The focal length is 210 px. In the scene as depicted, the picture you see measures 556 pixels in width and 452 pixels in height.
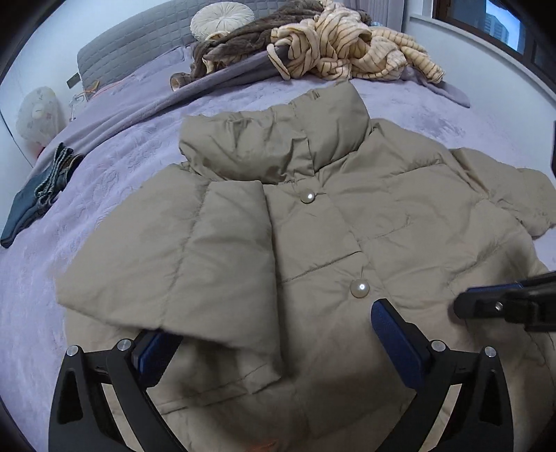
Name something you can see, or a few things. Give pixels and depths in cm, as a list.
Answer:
- bed (104, 167): 29.7 cm

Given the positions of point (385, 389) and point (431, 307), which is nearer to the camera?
point (385, 389)

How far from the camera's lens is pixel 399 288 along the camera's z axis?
0.477 ft

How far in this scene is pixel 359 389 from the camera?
0.357ft

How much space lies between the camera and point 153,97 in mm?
455

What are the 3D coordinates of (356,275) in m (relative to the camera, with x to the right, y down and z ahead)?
(0.060, 0.030, 0.159)

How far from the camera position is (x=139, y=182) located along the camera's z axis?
0.260 metres

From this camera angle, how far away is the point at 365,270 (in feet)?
0.525

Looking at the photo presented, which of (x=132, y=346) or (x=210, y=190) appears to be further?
(x=210, y=190)

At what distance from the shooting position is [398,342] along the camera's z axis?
0.078 m

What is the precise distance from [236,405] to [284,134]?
25.0cm

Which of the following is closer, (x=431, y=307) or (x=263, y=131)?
(x=431, y=307)

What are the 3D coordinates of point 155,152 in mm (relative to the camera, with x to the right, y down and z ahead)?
(-205, -139, 292)

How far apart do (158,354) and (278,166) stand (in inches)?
7.35

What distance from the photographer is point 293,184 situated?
0.697 ft

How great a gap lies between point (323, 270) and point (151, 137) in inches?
15.46

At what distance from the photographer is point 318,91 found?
0.845 ft

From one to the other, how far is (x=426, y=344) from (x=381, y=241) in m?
0.118
